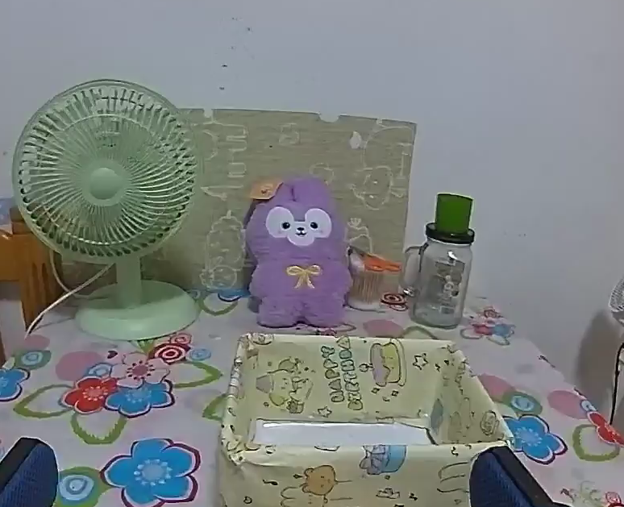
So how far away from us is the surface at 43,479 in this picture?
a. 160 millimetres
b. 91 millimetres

b. 91 millimetres

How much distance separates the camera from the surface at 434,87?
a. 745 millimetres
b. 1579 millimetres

a. 745 millimetres

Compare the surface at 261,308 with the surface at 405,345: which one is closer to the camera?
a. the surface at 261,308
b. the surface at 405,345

b. the surface at 405,345

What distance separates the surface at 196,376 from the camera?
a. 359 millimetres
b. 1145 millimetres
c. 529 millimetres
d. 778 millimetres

c. 529 millimetres

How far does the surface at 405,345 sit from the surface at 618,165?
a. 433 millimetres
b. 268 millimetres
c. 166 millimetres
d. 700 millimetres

d. 700 millimetres

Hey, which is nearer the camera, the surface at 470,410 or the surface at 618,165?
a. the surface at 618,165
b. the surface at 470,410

b. the surface at 470,410

